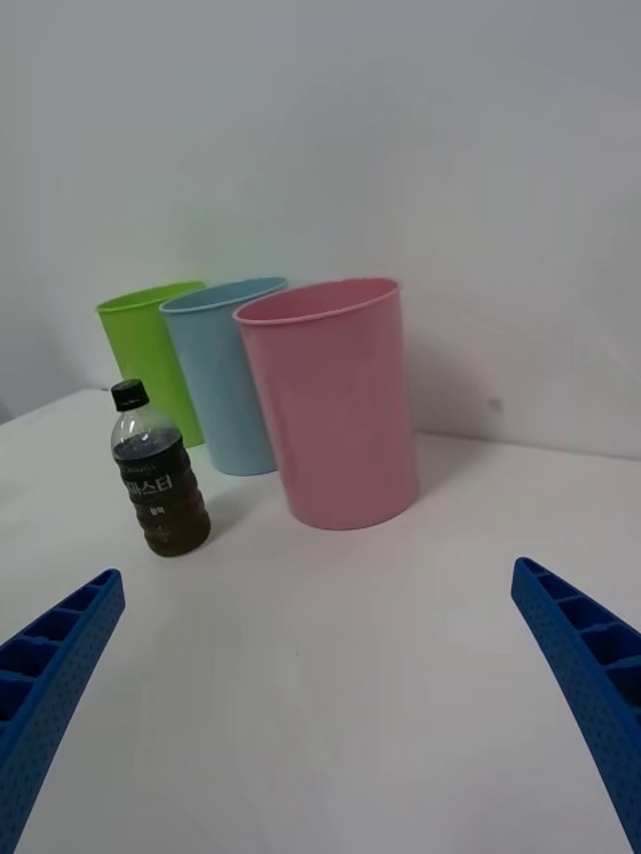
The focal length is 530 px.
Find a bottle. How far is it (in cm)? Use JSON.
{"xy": [159, 474], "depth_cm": 50.3}
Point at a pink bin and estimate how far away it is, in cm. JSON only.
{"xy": [335, 402], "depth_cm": 47.7}
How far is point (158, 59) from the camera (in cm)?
68.8
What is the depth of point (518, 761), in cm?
30.1
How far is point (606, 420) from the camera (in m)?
0.560
